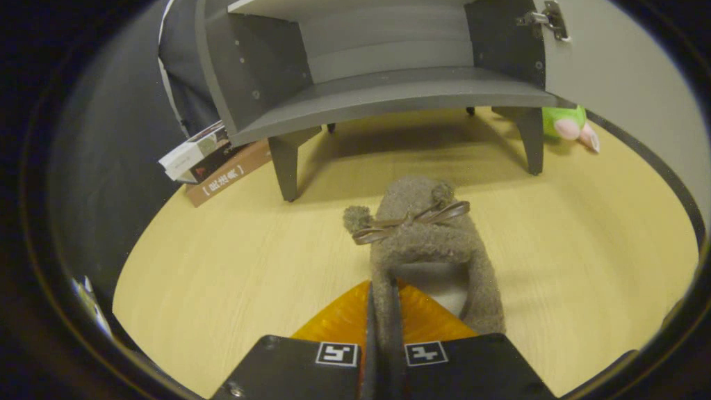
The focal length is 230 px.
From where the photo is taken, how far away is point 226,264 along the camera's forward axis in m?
0.102

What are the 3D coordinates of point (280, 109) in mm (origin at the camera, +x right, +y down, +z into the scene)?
(-39, -52, 104)

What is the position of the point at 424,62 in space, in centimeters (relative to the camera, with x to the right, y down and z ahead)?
(5.5, -13.5, 15.5)

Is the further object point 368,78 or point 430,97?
point 368,78

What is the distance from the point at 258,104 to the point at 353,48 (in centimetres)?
11.4

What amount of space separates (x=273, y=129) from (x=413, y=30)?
0.525 feet

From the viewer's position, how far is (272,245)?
10.7 cm

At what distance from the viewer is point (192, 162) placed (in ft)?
0.476

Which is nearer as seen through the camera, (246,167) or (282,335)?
(282,335)

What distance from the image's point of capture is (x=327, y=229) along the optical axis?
10.8 centimetres

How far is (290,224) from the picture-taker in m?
0.118

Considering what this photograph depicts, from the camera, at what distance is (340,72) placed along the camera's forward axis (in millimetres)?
169

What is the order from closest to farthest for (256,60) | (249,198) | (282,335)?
(282,335), (256,60), (249,198)

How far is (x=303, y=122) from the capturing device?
0.265 ft

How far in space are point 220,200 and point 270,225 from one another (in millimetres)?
75

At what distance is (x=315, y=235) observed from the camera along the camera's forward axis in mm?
106

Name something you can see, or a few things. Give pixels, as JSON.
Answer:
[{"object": "grey shoe cabinet", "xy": [379, 80]}, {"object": "fuzzy brown slipper", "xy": [425, 236]}]

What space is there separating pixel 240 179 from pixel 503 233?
19.6cm
